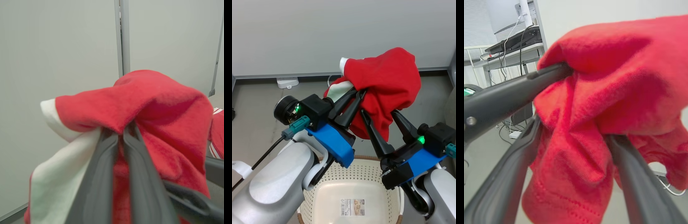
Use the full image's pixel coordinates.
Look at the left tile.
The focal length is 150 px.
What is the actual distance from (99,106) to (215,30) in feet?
4.813

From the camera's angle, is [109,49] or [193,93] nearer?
[193,93]

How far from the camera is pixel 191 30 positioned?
3.119 feet

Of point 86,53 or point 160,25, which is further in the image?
point 160,25

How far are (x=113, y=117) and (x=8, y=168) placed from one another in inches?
27.05

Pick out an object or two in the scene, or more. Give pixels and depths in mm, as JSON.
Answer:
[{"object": "held garment", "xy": [149, 102], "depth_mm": 94}]

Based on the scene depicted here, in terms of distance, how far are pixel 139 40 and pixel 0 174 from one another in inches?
32.89

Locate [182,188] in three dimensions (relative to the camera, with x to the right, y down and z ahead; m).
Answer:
(0.037, 0.041, 0.078)

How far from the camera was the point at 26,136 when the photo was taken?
0.609 m

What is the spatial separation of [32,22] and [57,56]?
0.130 meters

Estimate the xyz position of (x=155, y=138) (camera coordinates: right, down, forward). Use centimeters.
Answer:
(2.9, 1.7, 9.9)

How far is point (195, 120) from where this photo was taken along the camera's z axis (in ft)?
0.336

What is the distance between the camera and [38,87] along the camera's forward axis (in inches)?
22.76

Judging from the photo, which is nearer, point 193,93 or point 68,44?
point 193,93

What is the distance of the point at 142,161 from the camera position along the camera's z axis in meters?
0.065

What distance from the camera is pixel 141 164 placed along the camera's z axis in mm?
65

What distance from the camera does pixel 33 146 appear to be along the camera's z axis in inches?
25.04

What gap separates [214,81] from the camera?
1261 mm
